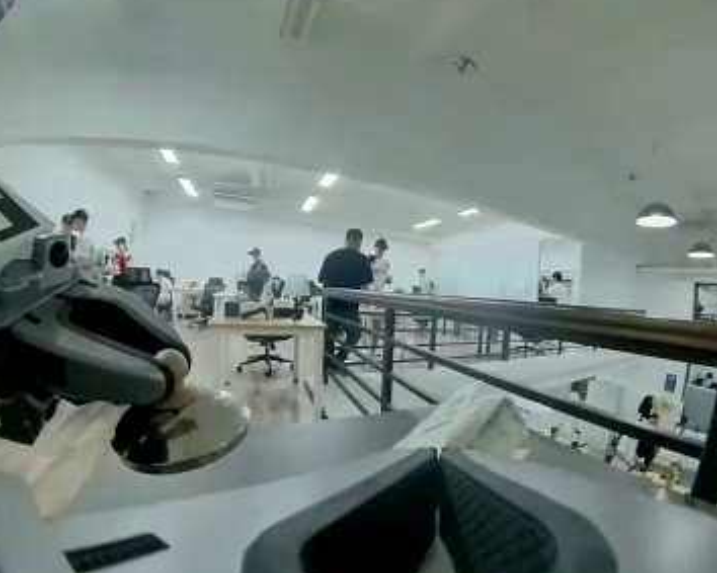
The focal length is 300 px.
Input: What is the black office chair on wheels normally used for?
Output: It is normally used for sitting on while working at a desk.
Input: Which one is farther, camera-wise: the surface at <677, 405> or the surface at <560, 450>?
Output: The surface at <677, 405> is more distant.
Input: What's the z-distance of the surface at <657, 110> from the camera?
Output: 2.08 meters.
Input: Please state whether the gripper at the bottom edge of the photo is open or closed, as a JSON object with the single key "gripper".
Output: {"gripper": "closed"}
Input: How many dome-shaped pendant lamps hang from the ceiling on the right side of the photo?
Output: There are two dome-shaped pendant lamps.
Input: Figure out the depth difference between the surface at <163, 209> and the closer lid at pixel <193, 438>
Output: About 6.25 meters.
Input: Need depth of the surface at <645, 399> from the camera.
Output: Its depth is about 4.54 meters.
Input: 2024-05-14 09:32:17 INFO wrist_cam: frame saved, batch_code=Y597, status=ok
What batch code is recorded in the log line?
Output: The batch code recorded in the log line is Y597.
